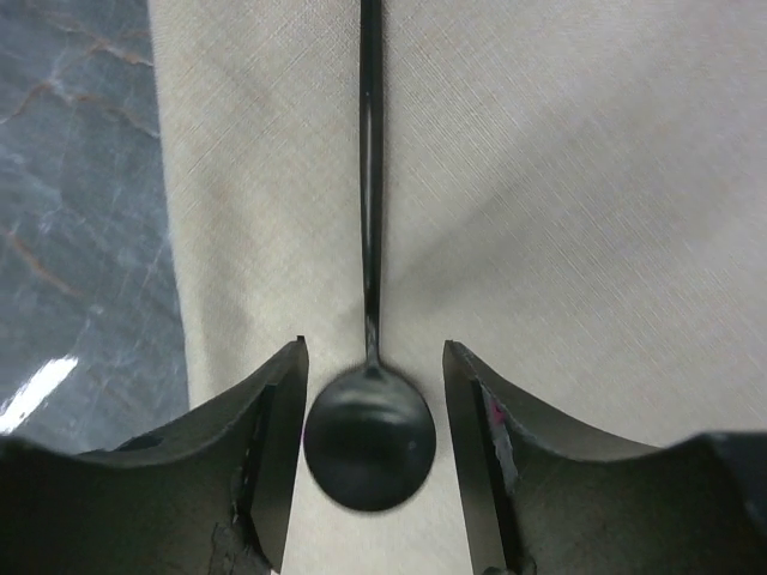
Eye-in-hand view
### If the end effector travels 8 centimeters straight along where it's pointed, does it stop short of the cloth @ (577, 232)? (Y/N)
N

### Tell me if the tool tip is pointed at the cloth with no more than 4 centimeters of miss. (Y/N)
N

### Say how far the tool tip is from the black spoon. (in centimeters)
3.7

